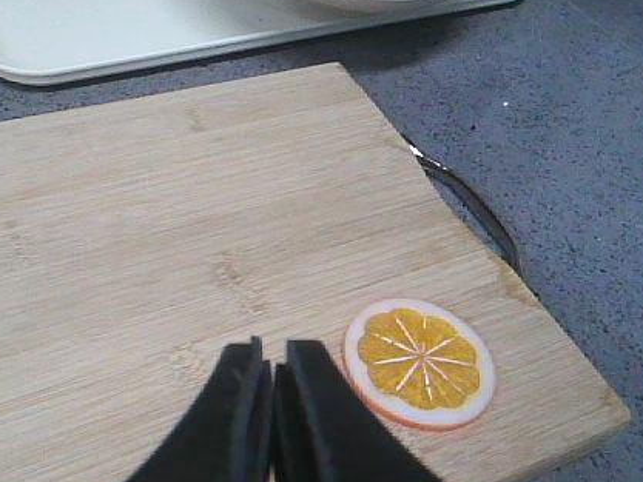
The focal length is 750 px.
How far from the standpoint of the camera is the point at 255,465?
96 millimetres

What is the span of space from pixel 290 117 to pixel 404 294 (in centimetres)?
11.8

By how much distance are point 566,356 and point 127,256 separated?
0.183 metres

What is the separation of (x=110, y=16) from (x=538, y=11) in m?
0.287

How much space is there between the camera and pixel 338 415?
9.7 cm

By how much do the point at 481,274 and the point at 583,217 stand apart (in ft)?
0.288

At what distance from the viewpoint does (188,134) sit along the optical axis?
36.6 centimetres

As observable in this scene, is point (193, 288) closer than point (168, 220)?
Yes

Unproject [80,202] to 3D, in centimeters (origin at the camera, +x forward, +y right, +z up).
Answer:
(32.8, -10.6, 1.7)

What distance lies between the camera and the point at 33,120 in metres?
0.356

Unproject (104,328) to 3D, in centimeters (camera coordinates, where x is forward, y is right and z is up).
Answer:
(28.7, -8.3, -3.4)

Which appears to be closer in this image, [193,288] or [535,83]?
[193,288]

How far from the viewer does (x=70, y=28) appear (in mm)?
430

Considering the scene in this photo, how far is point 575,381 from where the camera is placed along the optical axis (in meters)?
0.305

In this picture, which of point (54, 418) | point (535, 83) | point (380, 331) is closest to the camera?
point (54, 418)

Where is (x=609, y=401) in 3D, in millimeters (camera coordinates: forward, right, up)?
(301, 110, -61)

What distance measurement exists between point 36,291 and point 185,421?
22.0 cm

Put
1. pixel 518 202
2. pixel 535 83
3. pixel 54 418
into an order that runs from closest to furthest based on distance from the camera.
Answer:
pixel 54 418 → pixel 518 202 → pixel 535 83

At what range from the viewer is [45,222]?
1.038 ft

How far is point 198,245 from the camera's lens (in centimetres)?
32.1

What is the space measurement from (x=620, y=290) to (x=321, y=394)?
292 millimetres

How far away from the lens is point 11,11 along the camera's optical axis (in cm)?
43.2

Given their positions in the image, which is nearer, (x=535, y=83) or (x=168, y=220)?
(x=168, y=220)
